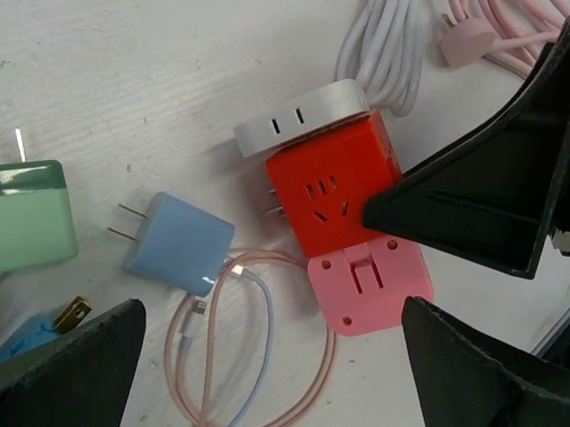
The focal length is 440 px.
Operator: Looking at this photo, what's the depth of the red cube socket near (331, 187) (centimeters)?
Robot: About 21.6 cm.
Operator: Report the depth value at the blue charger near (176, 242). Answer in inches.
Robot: About 8.5 in.
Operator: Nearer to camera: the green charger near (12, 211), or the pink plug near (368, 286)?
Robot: The green charger.
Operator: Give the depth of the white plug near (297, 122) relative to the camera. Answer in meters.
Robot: About 0.205 m.
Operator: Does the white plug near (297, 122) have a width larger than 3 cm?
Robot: Nope.
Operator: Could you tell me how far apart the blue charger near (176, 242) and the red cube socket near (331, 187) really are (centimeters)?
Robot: About 8.1 cm.
